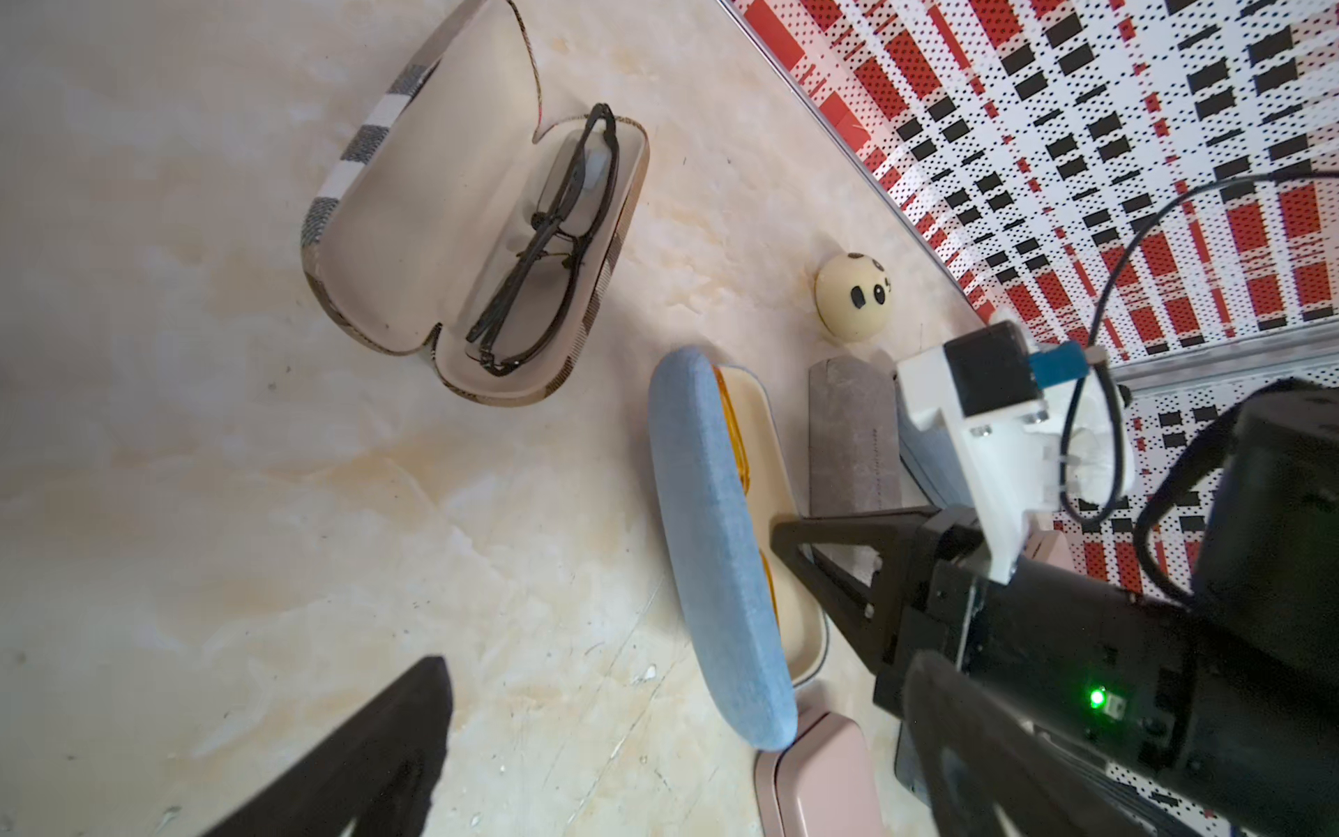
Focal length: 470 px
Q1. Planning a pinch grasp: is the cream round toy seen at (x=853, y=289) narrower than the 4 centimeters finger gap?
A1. No.

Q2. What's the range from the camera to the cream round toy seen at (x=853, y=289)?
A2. 36.3 centimeters, roughly.

